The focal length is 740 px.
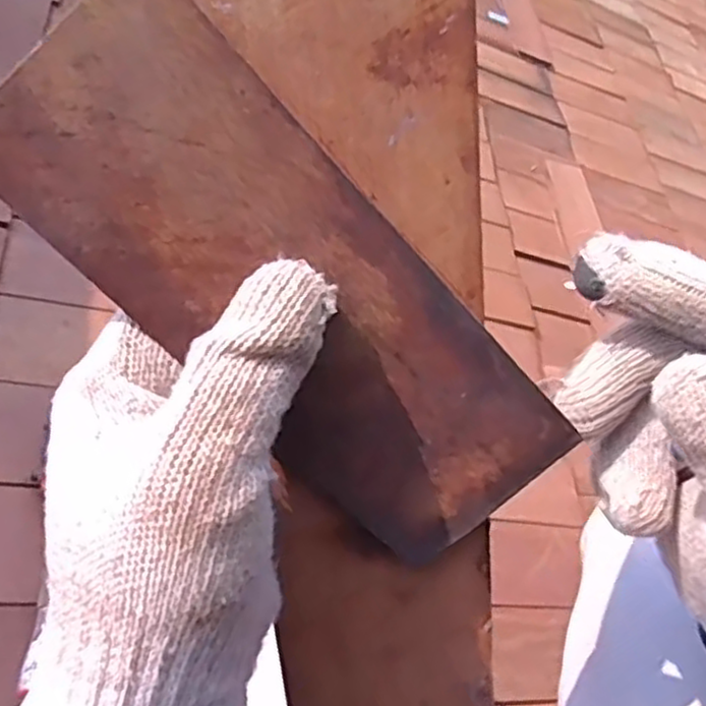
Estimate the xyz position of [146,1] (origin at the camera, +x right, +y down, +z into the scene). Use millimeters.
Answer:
(-52, -89, 185)

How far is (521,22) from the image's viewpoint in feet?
4.596

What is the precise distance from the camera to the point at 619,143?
131.5cm

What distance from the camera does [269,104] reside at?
198 mm

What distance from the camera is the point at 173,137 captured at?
0.198 m

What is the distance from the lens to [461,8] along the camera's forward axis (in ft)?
0.653

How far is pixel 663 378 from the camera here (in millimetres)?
217

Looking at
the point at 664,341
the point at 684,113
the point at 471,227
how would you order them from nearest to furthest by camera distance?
the point at 471,227 → the point at 664,341 → the point at 684,113

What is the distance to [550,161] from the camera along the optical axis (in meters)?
1.168

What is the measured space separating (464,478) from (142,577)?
0.105m

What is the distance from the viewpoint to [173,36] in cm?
18.9

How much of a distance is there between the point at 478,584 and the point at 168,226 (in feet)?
0.549

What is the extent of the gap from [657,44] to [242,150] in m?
1.837

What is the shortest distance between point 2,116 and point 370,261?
0.104 metres

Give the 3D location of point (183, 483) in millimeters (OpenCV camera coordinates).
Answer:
(-43, 33, 194)

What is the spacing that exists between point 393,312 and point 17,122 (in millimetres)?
113

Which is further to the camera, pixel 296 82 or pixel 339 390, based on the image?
pixel 339 390

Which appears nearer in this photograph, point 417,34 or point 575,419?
point 417,34

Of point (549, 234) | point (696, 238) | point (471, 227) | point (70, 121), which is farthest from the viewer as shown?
point (696, 238)

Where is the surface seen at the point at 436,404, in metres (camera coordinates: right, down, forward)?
(0.027, 0.016, 0.235)

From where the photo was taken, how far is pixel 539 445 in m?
0.245

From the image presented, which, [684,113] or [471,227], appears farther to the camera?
[684,113]

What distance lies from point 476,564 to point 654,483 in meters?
0.069
